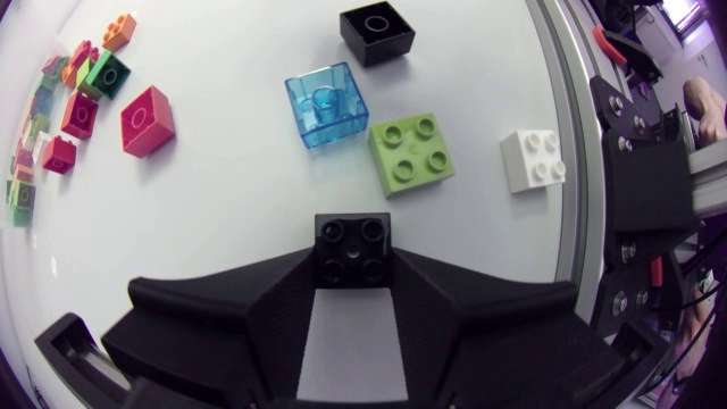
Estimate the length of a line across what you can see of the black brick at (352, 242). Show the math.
Physical span ≈ 3.1 cm
Opposite edges: (352, 214), (352, 288)
Span in the image = 288 - 214 = 74 px
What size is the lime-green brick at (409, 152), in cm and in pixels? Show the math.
Physical span ≈ 3.1 cm
Opposite edges: (398, 119), (420, 185)
Span in the image = √((420 - 398)² + (185 - 119)²) = 70 px
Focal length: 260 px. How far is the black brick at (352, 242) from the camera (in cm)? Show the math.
Distance = focal length × physical span / span in the image = 260 × 3.1 / 74 = 10.9 cm
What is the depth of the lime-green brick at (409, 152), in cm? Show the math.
Distance = focal length × physical span / span in the image = 260 × 3.1 / 70 = 11.5 cm
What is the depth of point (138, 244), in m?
0.118
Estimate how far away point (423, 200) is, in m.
0.126
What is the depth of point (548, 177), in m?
0.110
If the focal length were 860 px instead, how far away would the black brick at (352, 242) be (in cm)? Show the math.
Distance = focal length × physical span / span in the image = 860 × 3.1 / 74 = 36.0 cm
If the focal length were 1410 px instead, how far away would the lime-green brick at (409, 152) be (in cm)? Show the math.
Distance = focal length × physical span / span in the image = 1410 × 3.1 / 70 = 62.4 cm
